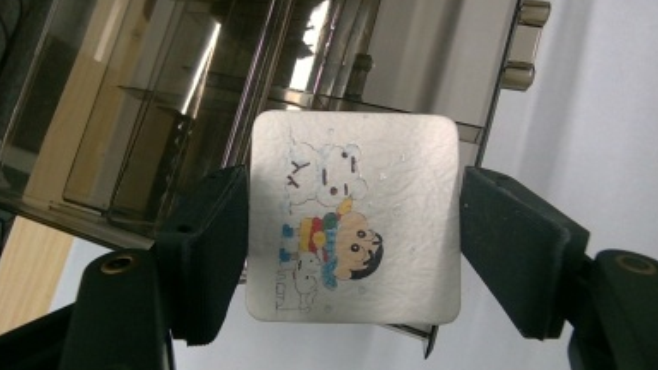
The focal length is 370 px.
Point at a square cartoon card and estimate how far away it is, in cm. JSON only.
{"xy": [353, 254], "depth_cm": 9.9}
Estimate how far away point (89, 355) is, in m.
0.049
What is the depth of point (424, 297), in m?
0.098
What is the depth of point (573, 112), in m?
0.194
